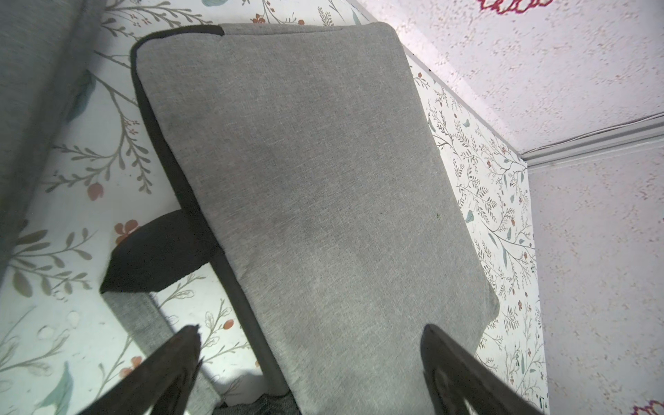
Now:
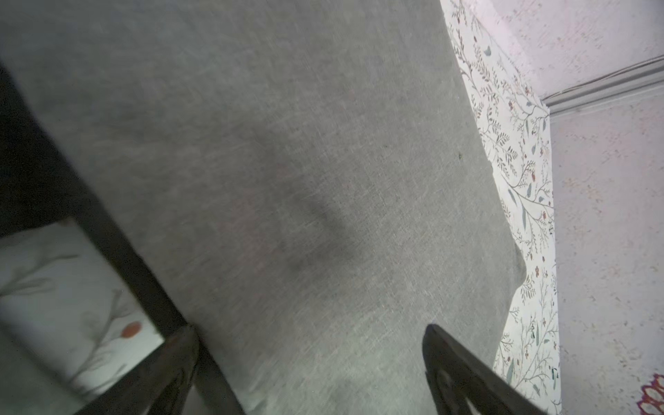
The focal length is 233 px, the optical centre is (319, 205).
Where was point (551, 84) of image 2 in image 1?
[527, 143]
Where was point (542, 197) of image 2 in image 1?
[522, 239]
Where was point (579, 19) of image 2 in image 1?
[540, 99]
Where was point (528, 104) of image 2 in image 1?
[505, 161]
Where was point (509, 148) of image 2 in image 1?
[489, 199]
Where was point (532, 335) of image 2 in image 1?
[517, 363]
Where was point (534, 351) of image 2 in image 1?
[520, 378]
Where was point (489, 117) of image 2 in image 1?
[469, 175]
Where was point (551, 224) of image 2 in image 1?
[533, 263]
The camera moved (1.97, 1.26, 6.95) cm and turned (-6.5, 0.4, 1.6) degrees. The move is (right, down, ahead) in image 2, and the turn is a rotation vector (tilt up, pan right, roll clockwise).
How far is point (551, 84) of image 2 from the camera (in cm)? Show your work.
In image 1: (527, 143)
Lens distortion: small, but non-square pixels can throw off triangulation
Depth by eye ≈ 47.1 cm
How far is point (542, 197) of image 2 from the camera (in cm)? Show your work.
In image 1: (522, 239)
Lens distortion: small
With the camera's turn undone = (522, 239) rotated by (6.5, -0.4, -1.6) degrees = (518, 207)
Parallax in x = 518 - 542 = -24 px
Pixels from centre = 518 - 319 = 199 px
Depth = (focal length · move right - pixels from centre · move ahead) / parallax = (233 · 1.97 - 199 · 6.95) / (-24) = (459.01 - 1383.05) / (-24) = -924.04 / (-24) = 38.5 cm
